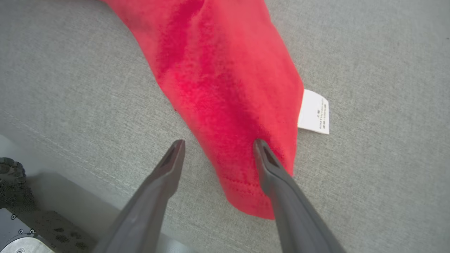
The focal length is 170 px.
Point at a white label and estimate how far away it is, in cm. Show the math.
Position in the image: (313, 111)
Opposite edges: (312, 131), (320, 94)
Size in the image = sqrt((320 - 312)^2 + (131 - 94)^2) = 38 px
True size: about 2.7 cm
Distance = focal length * true size / size in the image = 170 * 2.7 / 38 = 12.1 cm
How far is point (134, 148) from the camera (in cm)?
12.3
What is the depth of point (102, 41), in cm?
13.3
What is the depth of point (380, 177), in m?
0.117
